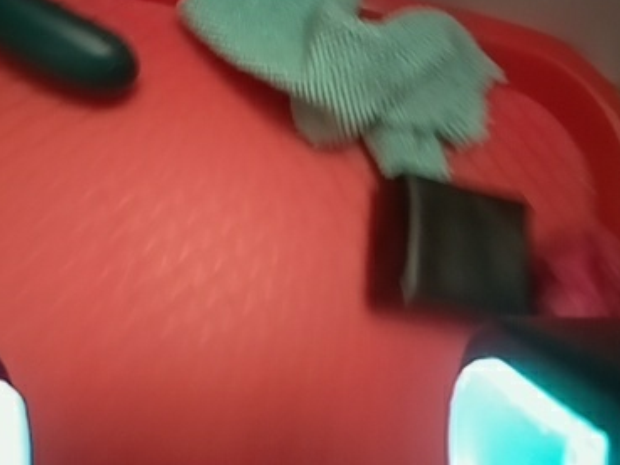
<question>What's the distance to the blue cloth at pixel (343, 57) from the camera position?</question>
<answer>about 199 millimetres</answer>
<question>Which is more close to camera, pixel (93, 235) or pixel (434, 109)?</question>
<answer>pixel (93, 235)</answer>
